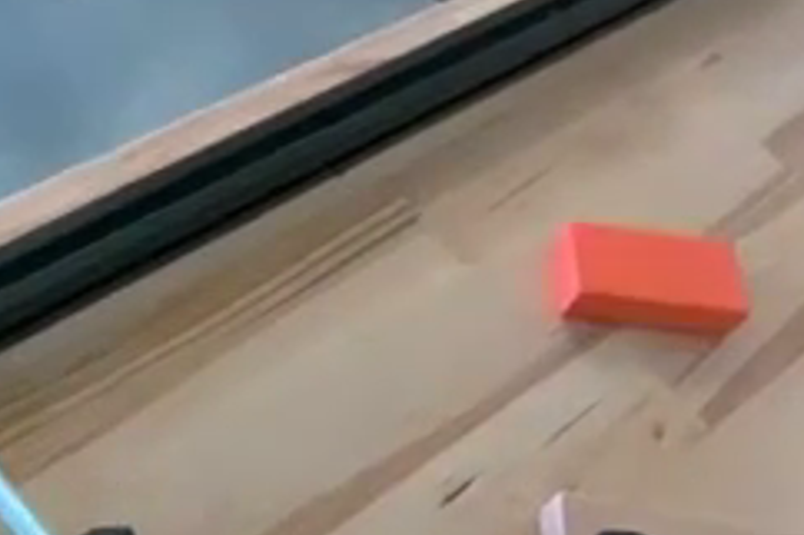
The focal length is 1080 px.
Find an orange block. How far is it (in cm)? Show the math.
Position in the image: (642, 277)
Edges: (551, 268), (746, 289)
Span in pixels = sqrt((746 - 551)^2 + (289 - 268)^2) = 196 px
Real span: about 6.5 cm
Depth = focal length * real span / span in pixels = 1080 * 6.5 / 196 = 35.8 cm
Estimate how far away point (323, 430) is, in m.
0.315
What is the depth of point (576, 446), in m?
0.330
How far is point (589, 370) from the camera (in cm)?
34.4
